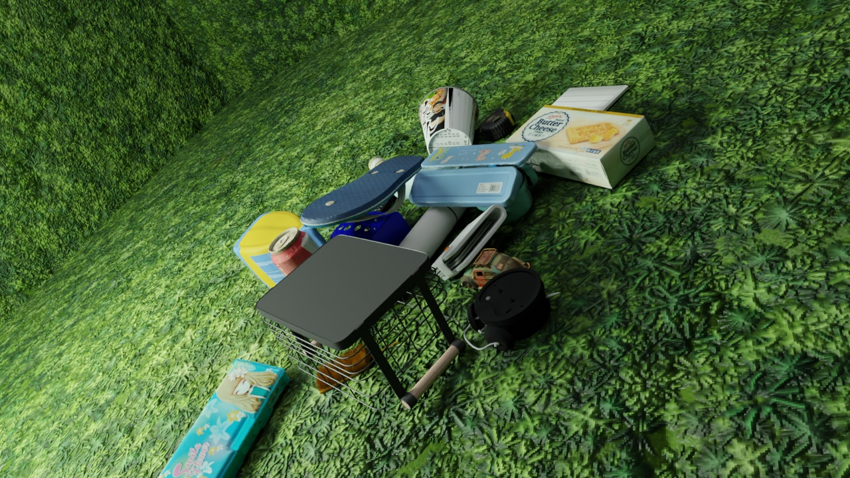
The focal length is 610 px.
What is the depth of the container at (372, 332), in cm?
79.6
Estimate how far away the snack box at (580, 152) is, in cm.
93.6
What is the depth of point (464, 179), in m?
0.944
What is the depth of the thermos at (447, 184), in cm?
110.8
